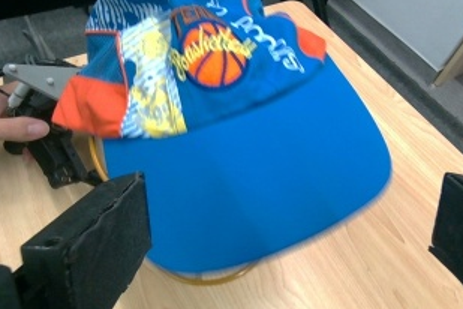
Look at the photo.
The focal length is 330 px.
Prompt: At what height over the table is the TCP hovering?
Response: ~10.6 in.

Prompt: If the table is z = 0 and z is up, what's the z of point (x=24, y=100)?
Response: ~4.2 in.

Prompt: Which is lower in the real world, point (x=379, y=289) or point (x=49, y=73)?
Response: Point (x=379, y=289).

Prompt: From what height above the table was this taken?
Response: ~14.4 in.

